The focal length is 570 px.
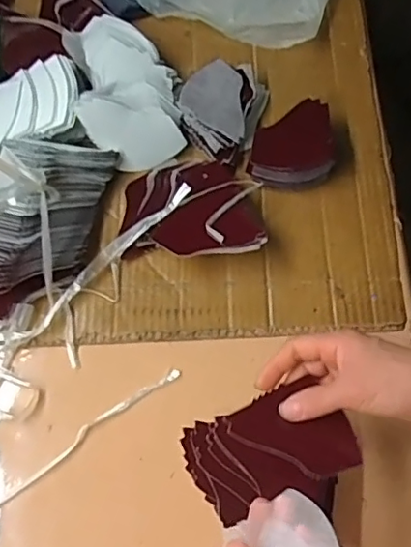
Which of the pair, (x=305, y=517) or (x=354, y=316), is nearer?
(x=305, y=517)

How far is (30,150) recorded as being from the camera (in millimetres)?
571

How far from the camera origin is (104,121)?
60.2 cm

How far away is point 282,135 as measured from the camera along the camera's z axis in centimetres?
59.7

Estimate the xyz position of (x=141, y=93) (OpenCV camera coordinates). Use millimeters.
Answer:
(-64, -185, 609)

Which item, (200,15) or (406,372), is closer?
(406,372)

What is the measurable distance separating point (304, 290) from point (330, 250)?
2.00 inches

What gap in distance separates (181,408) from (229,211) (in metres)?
0.20

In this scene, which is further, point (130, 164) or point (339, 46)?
point (339, 46)

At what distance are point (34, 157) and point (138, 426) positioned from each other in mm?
275

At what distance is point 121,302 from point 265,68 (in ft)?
1.11

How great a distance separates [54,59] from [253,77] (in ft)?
0.70

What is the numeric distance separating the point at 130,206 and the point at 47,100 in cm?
13.5

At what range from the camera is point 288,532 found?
0.35 meters

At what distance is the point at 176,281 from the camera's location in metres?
0.57

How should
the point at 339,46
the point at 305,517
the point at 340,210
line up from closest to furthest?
the point at 305,517
the point at 340,210
the point at 339,46

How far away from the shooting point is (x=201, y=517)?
47.9 cm

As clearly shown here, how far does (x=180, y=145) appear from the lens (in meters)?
0.62

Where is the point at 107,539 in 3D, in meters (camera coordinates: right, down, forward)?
(-0.081, 0.225, 0.474)

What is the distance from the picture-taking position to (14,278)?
0.54m

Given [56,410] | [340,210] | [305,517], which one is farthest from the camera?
[340,210]

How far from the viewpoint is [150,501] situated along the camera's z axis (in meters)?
0.49

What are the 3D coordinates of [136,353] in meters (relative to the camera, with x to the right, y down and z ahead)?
(-0.064, 0.077, 0.542)
